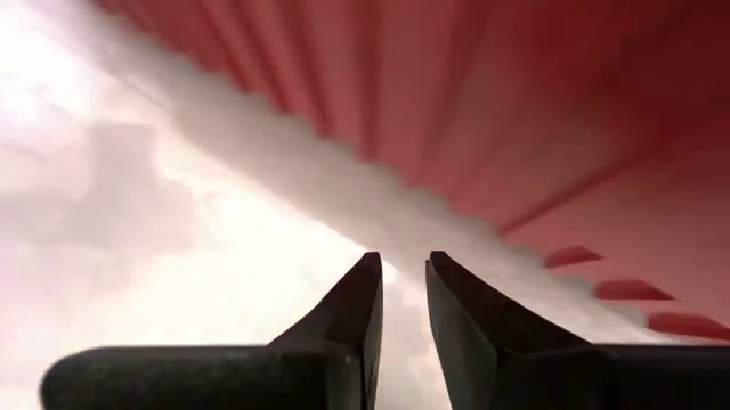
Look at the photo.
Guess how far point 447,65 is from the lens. 11.6 centimeters
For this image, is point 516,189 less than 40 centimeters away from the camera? Yes
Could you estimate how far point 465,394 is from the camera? 7.4 centimeters
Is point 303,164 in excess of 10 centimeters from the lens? Yes
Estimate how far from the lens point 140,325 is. 22.7 centimeters
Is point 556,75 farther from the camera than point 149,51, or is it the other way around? Point 149,51
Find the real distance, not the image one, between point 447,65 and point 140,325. 23.2 centimeters
